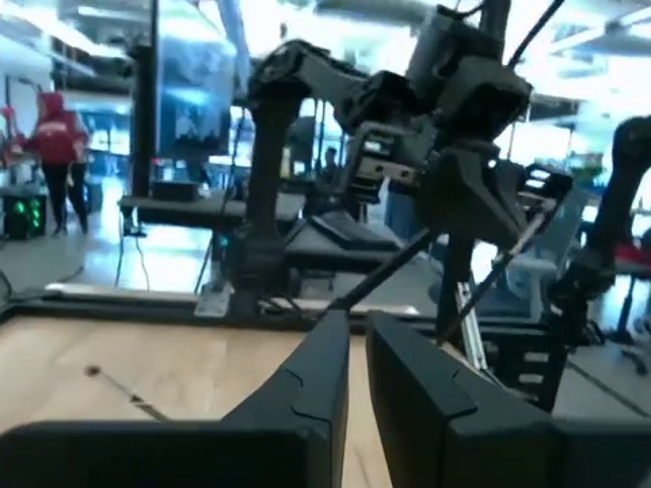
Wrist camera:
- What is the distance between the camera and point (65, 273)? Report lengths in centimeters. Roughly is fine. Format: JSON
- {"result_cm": 311}
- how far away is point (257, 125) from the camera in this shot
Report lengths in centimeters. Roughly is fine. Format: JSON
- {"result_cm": 65}
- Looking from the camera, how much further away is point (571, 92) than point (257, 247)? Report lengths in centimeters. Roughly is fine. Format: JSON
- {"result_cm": 383}
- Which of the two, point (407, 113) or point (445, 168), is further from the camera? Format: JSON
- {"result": "point (407, 113)"}
